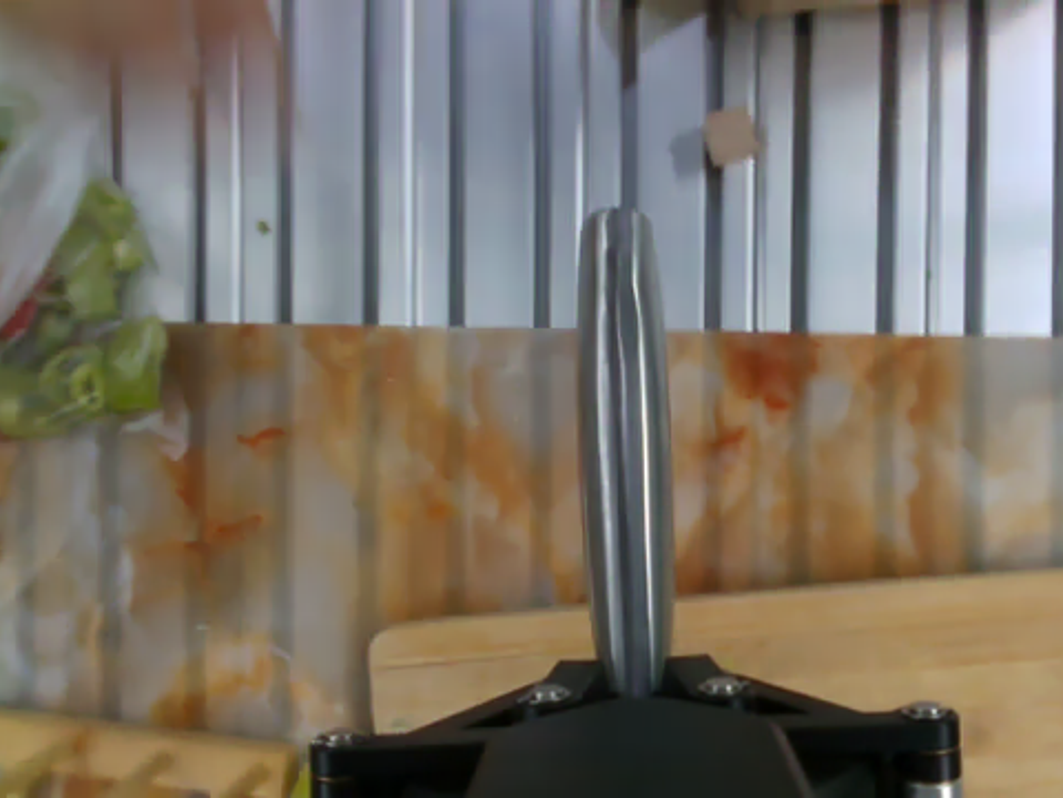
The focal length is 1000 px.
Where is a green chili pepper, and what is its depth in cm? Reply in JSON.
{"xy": [136, 346], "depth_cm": 44.9}
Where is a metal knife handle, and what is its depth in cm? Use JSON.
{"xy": [623, 397], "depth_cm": 16.0}
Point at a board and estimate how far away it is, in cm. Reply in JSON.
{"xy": [1002, 646], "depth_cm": 45.1}
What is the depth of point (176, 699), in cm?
47.2
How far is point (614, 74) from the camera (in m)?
0.470
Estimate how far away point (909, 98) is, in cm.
46.8
